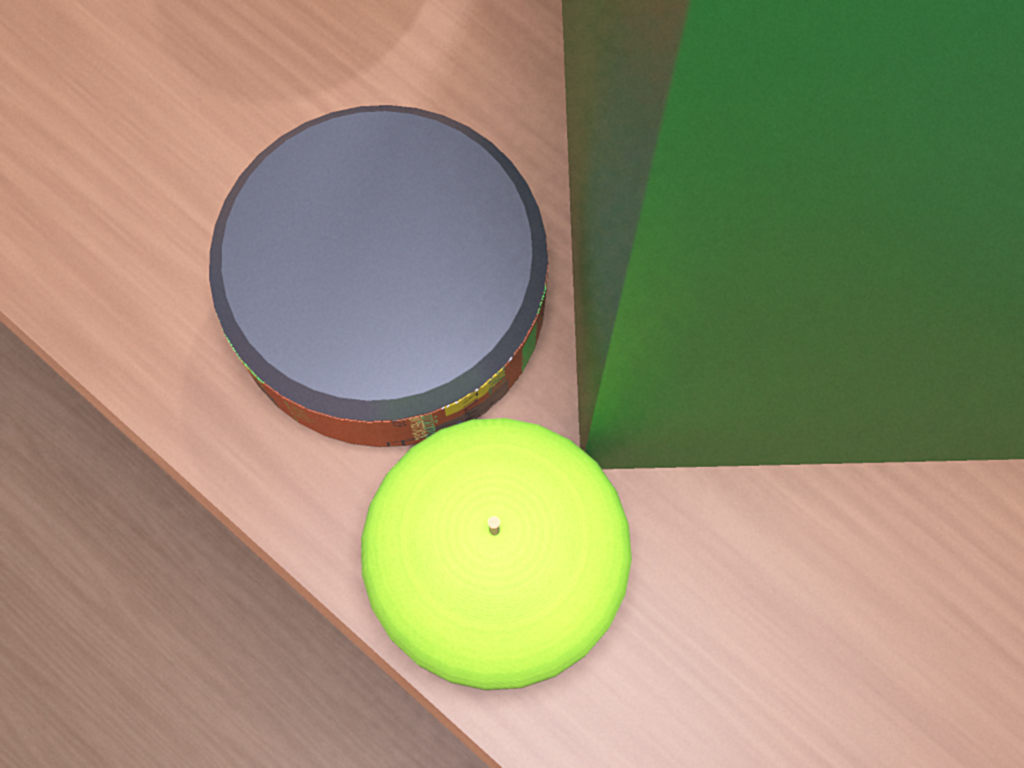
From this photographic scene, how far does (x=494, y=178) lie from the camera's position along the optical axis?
1.064 ft

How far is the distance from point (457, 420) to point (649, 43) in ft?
0.573

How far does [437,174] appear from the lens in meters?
0.325

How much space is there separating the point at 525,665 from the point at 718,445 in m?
0.075

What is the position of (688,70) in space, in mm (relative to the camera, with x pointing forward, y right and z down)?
(143, 20, -35)

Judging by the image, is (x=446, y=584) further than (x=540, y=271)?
No

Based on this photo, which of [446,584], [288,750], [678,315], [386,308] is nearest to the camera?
[678,315]

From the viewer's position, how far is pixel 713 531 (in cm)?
33.4

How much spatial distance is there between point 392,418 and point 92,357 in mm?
94

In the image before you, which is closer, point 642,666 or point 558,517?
point 558,517

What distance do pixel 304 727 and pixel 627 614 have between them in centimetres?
62.7

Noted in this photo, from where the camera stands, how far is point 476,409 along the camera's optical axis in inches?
12.99

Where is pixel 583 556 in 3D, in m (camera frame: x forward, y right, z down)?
(0.279, 0.016, 0.037)

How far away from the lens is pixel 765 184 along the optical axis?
173mm

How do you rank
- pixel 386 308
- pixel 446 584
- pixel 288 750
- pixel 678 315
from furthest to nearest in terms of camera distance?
1. pixel 288 750
2. pixel 386 308
3. pixel 446 584
4. pixel 678 315

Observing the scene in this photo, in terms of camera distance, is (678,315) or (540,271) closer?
(678,315)

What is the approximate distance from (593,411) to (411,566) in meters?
0.052

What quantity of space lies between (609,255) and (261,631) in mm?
743

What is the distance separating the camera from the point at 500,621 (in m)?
0.275

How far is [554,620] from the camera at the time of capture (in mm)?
278

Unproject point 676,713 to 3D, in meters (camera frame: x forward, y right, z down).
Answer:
(0.321, 0.041, 0.082)

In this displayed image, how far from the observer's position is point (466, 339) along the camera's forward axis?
312 mm

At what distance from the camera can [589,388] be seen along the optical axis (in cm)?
29.7
